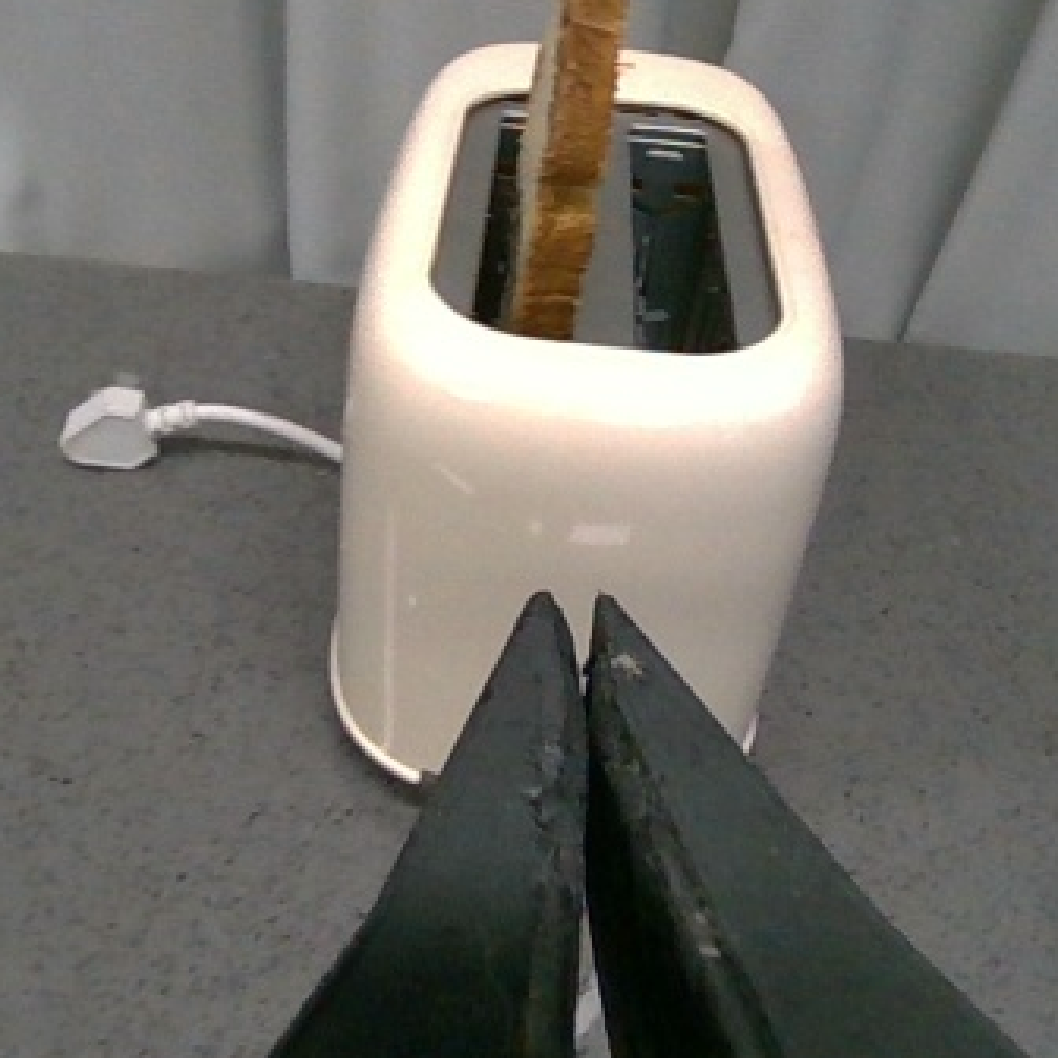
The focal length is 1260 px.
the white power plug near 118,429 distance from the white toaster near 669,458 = 274mm
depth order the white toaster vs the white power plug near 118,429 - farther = the white power plug
